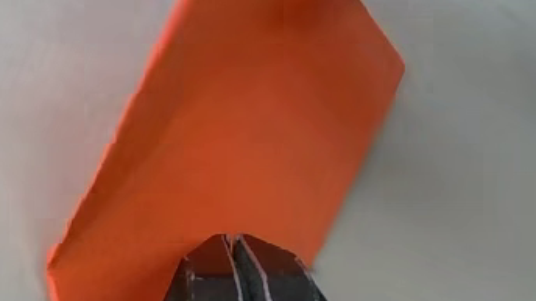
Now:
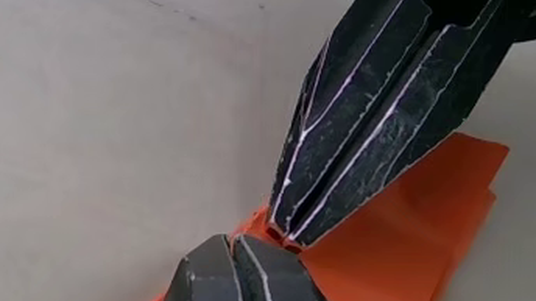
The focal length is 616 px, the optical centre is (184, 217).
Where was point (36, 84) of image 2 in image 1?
out of view
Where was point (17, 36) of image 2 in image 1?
out of view
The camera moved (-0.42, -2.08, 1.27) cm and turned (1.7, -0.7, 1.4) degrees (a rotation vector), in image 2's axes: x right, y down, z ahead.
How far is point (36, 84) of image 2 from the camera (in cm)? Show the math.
In image 1: out of view, so can't triangulate
Depth ≈ 13.6 cm
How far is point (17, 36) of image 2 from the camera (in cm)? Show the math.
In image 1: out of view, so can't triangulate
Depth ≈ 14.5 cm
